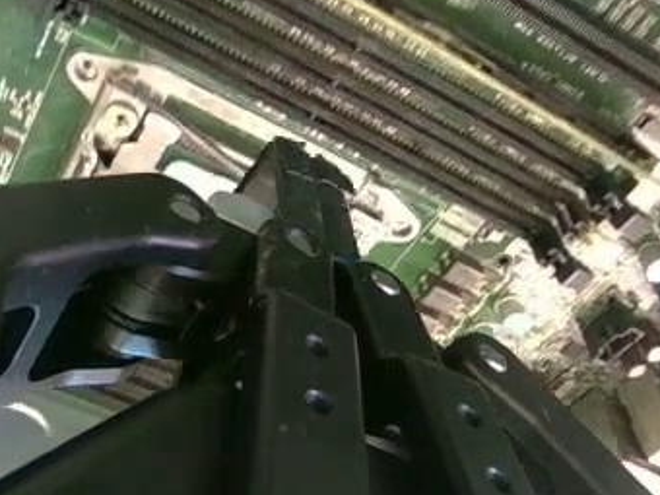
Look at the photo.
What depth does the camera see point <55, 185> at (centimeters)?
Estimated at 9.7 cm.
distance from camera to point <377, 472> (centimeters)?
Somewhere near 8.9 cm.
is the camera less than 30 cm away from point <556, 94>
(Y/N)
Y
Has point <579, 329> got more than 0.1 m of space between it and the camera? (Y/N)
Y
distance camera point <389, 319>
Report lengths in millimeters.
Maybe 116 mm.
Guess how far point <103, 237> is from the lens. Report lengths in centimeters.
Approximately 9.3 cm.
